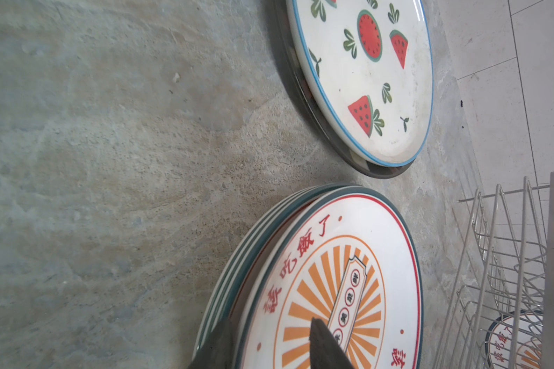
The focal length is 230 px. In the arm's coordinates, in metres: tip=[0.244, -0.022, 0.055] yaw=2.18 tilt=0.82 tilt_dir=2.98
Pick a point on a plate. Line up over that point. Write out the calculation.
Plate: pixel (358, 24)
Spot straight below the gripper: (252, 322)
Gap right in the image ≈ 0.114 m
Gap up in the image ≈ 0.197 m
Image right, in the arm's axes = (cos(yaw), sin(yaw)) = (cos(2.18), sin(2.18)) = (-0.572, 0.820)
Image up, in the arm's axes = (-sin(yaw), cos(yaw)) = (-0.820, -0.572)
Move = gap right × image right + gap up × image up = 0.114 × (-0.572, 0.820) + 0.197 × (-0.820, -0.572) = (-0.227, -0.019) m
Goal = tip + move = (0.244, -0.022) + (-0.227, -0.019) = (0.017, -0.041) m
Length of the move = √((-0.227)² + (-0.019)²) = 0.228 m
Lined up before moving (within 0.02 m)? 0.228 ≥ 0.02, so no
